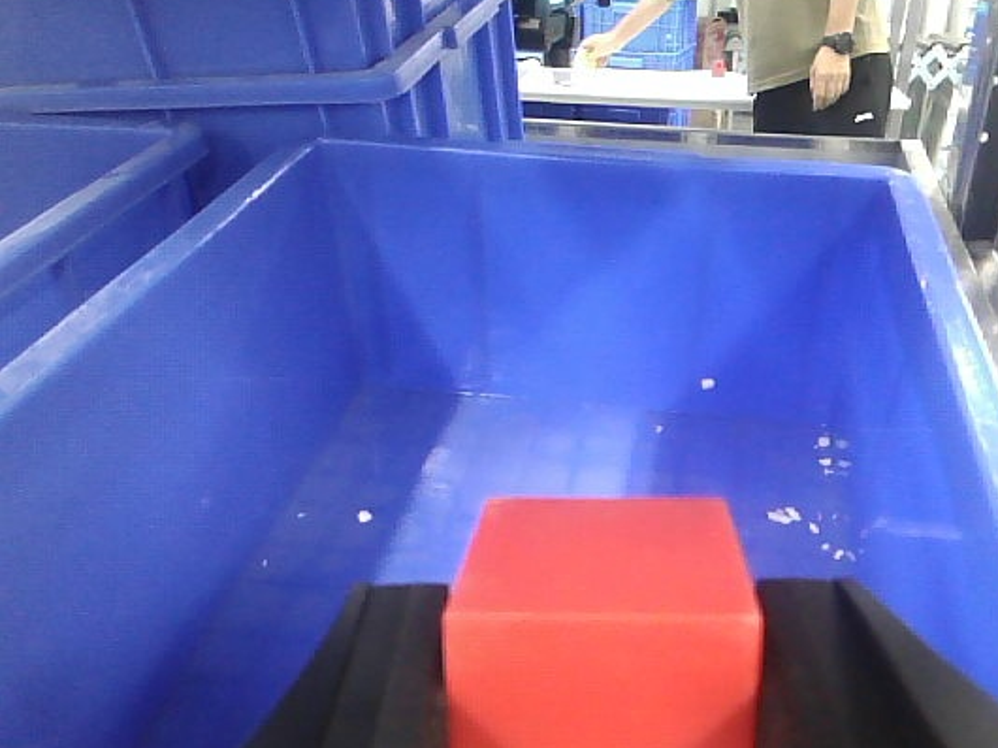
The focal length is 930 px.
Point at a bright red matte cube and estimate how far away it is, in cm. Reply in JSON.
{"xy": [603, 632], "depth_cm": 9.7}
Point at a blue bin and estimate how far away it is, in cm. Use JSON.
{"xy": [285, 413], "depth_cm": 51.4}
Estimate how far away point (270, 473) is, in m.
0.500
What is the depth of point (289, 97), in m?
0.546
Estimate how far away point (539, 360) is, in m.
0.596
